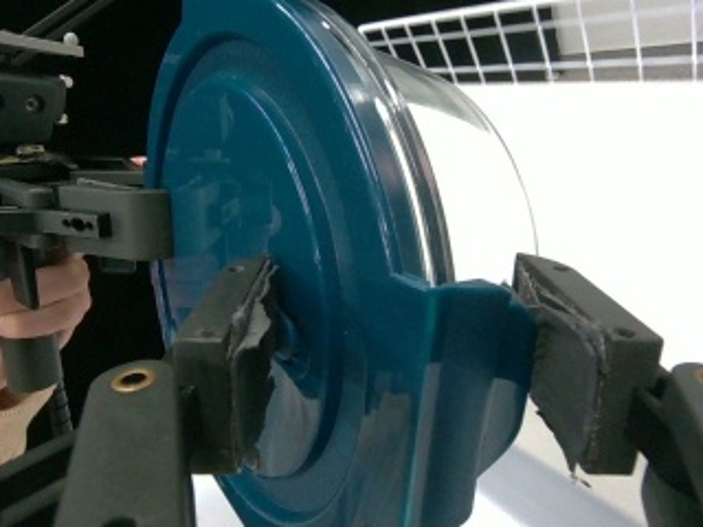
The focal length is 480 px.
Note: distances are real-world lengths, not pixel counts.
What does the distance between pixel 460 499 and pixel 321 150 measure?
61mm

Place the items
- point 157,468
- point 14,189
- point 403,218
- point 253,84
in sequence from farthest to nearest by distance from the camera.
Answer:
1. point 14,189
2. point 253,84
3. point 403,218
4. point 157,468

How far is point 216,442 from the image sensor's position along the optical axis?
68 mm

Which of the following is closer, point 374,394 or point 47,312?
point 374,394

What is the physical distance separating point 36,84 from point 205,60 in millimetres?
124

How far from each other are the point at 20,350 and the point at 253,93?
0.600 feet

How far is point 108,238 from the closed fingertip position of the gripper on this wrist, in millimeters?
105

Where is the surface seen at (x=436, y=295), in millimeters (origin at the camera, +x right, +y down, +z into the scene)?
(11, 4, 64)

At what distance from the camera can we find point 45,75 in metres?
0.209

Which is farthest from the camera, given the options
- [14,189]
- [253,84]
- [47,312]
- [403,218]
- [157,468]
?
[47,312]

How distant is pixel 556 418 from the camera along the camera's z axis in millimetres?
76

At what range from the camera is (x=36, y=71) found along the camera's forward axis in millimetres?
208

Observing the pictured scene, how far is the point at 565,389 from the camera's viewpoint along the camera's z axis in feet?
0.241

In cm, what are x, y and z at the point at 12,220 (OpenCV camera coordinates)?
(-11.4, -1.4, 15.9)

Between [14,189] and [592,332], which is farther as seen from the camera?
[14,189]

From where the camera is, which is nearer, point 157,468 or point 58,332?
point 157,468

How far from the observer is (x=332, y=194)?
0.081 metres

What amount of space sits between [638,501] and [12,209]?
35.1 cm

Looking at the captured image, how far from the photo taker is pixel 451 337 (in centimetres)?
6.6

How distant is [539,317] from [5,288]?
0.689 ft

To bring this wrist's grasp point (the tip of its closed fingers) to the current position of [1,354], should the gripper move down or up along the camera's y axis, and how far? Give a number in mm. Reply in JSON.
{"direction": "down", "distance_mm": 36}

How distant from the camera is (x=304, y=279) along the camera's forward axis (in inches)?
3.50

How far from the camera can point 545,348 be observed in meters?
0.079

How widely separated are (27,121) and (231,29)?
0.153 meters

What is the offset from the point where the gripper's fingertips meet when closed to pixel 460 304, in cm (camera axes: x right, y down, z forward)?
(0.6, -0.1, -4.7)

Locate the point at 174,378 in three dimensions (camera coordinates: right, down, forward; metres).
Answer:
(-0.023, 0.015, 0.063)

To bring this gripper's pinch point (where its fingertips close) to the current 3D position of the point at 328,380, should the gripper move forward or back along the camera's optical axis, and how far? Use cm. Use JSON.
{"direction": "back", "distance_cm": 2.6}
